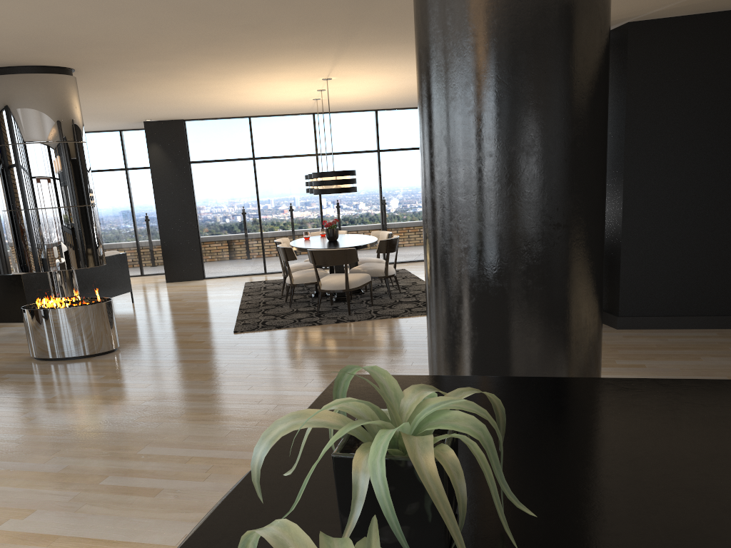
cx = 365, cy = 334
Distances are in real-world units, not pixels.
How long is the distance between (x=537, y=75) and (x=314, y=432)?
5.50 ft

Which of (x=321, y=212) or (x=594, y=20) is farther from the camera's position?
(x=321, y=212)

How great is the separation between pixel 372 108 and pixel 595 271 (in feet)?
29.8

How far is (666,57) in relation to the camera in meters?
5.44

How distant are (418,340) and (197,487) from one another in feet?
10.4

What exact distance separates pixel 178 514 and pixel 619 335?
4366 millimetres

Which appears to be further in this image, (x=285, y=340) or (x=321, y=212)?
(x=321, y=212)

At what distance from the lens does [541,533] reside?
2.86ft

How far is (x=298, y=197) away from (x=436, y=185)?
30.0ft

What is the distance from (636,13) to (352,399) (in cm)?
557

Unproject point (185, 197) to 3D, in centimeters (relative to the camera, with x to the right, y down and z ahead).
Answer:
(-310, -237, 1089)

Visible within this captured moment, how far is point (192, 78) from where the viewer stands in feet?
22.3

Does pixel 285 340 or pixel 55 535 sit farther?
pixel 285 340

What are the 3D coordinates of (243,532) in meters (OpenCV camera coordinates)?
(-0.18, 0.29, 0.92)

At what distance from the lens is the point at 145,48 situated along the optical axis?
5.28 meters

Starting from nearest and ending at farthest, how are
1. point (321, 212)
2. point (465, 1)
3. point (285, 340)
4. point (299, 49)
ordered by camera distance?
point (465, 1) < point (299, 49) < point (285, 340) < point (321, 212)

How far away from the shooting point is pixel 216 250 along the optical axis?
11281mm

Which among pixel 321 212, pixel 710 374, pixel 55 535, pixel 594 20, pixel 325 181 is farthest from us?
pixel 321 212

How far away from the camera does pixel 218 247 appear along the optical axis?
37.0 feet

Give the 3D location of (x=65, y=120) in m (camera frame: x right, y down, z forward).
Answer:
(-2.78, -1.99, 5.84)

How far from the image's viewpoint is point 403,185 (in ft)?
37.5

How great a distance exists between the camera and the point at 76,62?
5629 mm

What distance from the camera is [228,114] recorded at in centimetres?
1035
